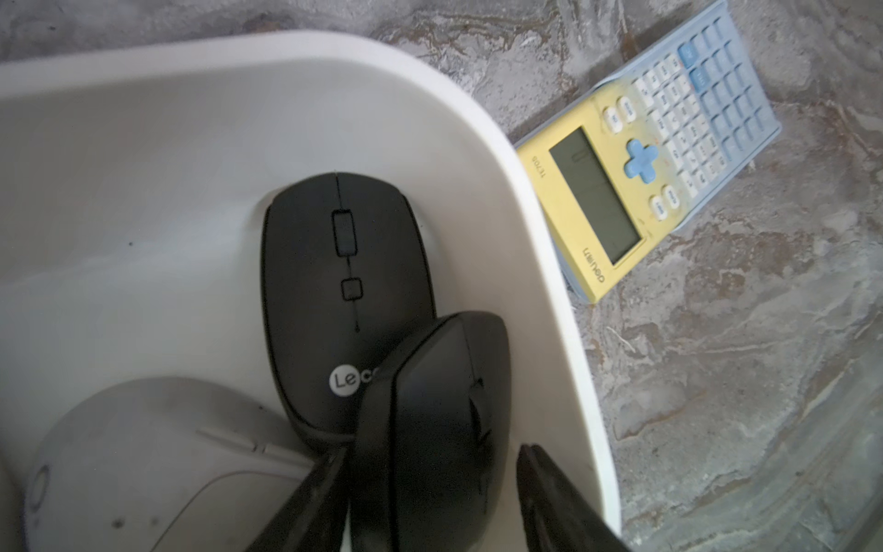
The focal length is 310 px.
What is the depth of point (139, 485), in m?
0.08
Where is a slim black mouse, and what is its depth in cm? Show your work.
Position in the image: (345, 273)
Opposite edges: (264, 321), (432, 295)
Span in the image = sqrt((432 - 264)**2 + (321 - 295)**2) = 170 px
Real span ~ 5.4 cm
Depth = focal length * real span / span in the image = 310 * 5.4 / 170 = 9.8 cm
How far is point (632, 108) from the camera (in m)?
0.15
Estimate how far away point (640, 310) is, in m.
0.17
